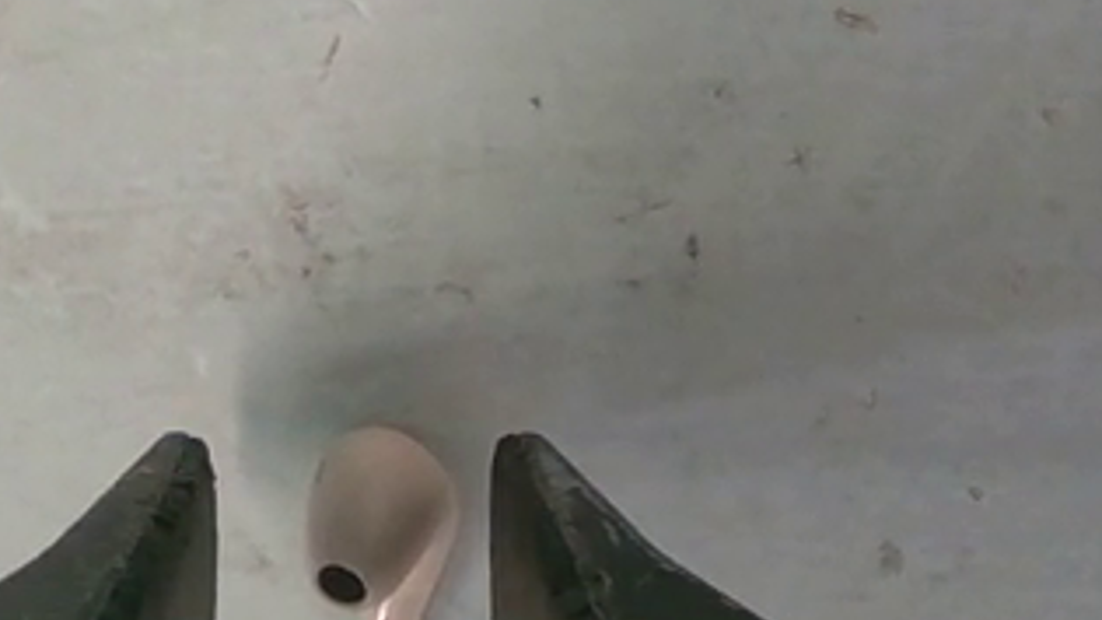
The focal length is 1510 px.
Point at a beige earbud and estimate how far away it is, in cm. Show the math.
Location: (386, 509)
Opposite edges: (311, 524), (443, 568)
Apparent span = √((443 - 311)² + (568 - 524)²) = 139 px
Physical span ≈ 1.5 cm
Distance from the camera = focal length · physical span / apparent span = 1510 · 1.5 / 139 = 16.3 cm
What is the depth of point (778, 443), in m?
0.155
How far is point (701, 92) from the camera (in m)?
0.138
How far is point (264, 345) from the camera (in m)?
0.155
